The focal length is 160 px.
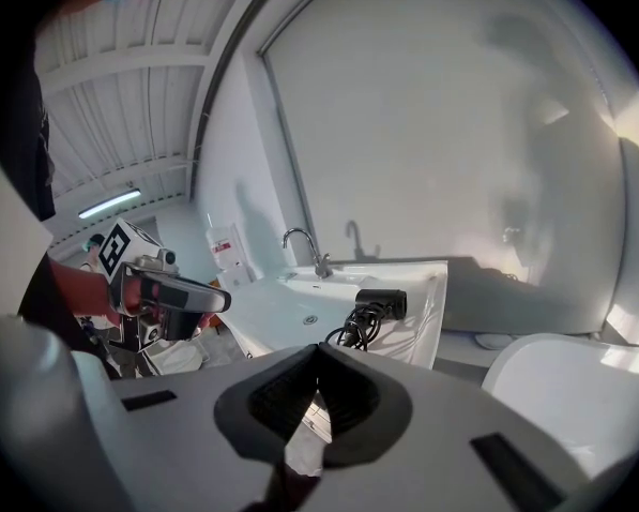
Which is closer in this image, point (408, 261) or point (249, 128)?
point (408, 261)

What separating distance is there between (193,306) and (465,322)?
0.89m

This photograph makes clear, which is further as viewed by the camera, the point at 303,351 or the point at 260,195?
the point at 260,195

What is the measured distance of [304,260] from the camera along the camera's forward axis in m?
1.00

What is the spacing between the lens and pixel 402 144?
499mm

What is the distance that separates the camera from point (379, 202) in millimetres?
650

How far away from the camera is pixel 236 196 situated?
130.6 cm

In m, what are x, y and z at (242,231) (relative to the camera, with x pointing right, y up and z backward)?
(-0.739, 0.234, -1.461)

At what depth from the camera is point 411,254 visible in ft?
2.04

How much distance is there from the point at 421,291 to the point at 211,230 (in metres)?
1.80

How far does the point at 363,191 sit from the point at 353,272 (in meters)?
0.36

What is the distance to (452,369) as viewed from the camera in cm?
43.0

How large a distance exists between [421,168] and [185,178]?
12.344 ft

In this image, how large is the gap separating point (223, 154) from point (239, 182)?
0.46m

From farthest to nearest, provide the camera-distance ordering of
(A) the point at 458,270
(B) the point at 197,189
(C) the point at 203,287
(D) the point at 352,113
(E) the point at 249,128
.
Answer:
(B) the point at 197,189 > (E) the point at 249,128 > (D) the point at 352,113 > (A) the point at 458,270 > (C) the point at 203,287

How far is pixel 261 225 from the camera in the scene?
112.7cm

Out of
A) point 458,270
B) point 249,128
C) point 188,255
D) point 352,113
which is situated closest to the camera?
point 458,270

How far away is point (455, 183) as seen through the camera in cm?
42.9

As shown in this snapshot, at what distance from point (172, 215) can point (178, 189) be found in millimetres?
660

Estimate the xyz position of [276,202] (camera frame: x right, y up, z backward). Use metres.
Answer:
(-0.247, 0.307, -0.896)

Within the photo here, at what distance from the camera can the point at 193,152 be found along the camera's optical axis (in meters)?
1.78

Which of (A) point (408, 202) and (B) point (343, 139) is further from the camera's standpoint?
(B) point (343, 139)

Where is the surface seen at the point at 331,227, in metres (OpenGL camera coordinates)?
(0.064, 0.155, -0.874)
